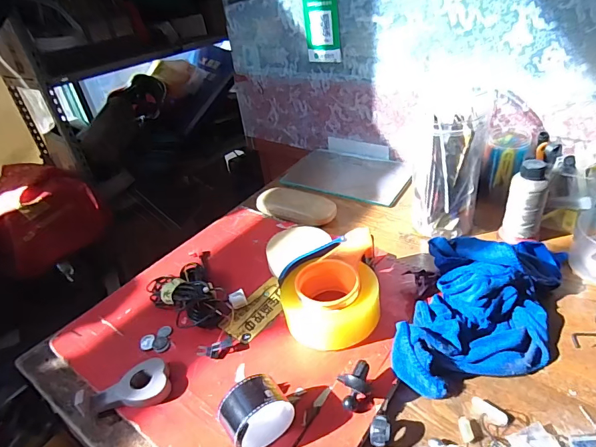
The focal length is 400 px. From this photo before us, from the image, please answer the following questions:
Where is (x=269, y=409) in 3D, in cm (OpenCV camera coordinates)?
(-2.8, 18.3, 39.1)

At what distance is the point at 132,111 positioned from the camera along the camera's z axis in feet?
4.90

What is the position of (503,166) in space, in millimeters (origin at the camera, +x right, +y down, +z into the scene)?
(338, -93, 641)

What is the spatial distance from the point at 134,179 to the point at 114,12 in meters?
0.52

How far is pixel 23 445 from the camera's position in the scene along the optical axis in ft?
3.46

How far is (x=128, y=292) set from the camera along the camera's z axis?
597 millimetres

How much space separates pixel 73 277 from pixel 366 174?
2.942 feet

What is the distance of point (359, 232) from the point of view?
551 millimetres

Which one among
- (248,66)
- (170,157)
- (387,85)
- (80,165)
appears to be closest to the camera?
(387,85)

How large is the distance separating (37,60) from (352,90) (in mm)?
864

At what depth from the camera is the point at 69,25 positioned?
3.719ft

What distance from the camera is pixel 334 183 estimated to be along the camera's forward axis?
3.048 feet

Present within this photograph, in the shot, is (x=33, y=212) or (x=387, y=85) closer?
(x=387, y=85)

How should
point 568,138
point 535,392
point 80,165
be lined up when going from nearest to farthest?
point 535,392 < point 568,138 < point 80,165

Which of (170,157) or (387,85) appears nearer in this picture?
(387,85)

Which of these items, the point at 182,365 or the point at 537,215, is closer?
the point at 182,365

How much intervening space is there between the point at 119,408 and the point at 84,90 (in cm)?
139.6

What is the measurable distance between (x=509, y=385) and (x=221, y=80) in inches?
61.77

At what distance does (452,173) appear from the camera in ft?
1.89

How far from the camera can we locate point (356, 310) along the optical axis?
46.5 centimetres

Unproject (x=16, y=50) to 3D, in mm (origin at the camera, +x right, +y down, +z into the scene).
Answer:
(-760, -467, 1109)

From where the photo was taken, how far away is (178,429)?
414 millimetres

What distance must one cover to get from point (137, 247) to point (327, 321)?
1082mm
